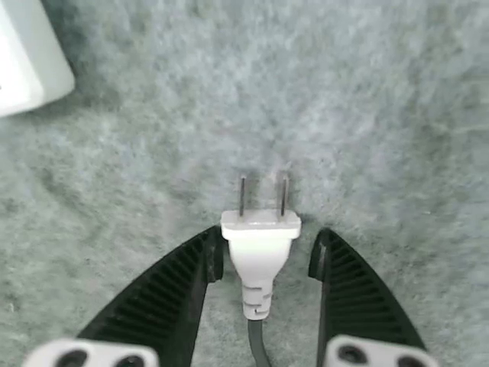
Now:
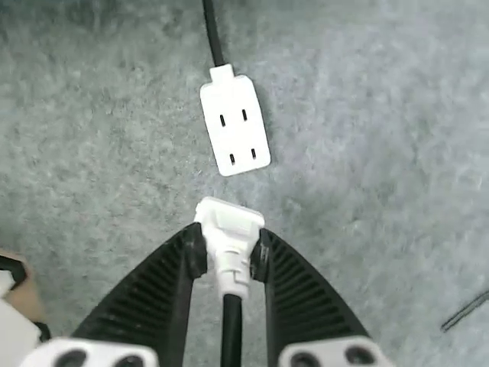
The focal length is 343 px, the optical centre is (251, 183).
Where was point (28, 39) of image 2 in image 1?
out of view
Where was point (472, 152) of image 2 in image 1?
out of view
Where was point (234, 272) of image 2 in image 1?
moved
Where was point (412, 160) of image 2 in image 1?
[403, 97]
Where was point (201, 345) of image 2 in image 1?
out of view
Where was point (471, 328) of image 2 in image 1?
out of view
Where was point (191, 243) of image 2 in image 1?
on the gripper
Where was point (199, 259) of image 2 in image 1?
on the gripper
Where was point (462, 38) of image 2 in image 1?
out of view
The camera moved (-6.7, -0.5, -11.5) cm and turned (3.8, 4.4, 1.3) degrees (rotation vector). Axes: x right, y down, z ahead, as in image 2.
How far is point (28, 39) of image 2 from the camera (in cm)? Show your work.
Match in image 1: out of view, so can't triangulate
Estimated depth ≈ 17.6 cm
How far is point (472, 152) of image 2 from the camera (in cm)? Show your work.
Match in image 1: out of view, so can't triangulate
Estimated depth ≈ 22.6 cm
